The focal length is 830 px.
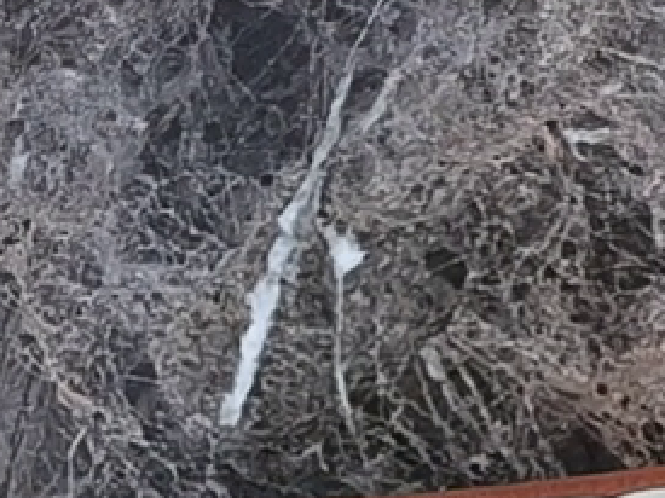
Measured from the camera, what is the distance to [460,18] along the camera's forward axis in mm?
189

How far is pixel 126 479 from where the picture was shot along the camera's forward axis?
6.31 inches

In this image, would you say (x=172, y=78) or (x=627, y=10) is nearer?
(x=627, y=10)

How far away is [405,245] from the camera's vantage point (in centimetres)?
16.6

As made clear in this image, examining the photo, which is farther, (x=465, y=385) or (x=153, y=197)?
(x=153, y=197)

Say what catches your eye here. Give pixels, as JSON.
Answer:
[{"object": "ring tray", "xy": [448, 491]}]

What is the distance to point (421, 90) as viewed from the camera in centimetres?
18.2

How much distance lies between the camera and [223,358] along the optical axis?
0.17m

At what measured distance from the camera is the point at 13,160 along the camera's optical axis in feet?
0.70

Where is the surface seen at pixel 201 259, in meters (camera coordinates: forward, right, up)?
(0.179, -0.028, -0.002)

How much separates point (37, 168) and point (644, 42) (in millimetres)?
152

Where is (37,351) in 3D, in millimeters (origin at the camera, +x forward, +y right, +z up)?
(182, -68, -22)

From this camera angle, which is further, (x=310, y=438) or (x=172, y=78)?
(x=172, y=78)

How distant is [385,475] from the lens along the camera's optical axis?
14.6 cm

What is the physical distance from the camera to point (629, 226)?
0.15 metres

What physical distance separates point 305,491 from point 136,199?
0.08m

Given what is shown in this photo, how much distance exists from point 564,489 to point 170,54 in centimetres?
15.1

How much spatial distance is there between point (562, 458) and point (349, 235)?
63mm
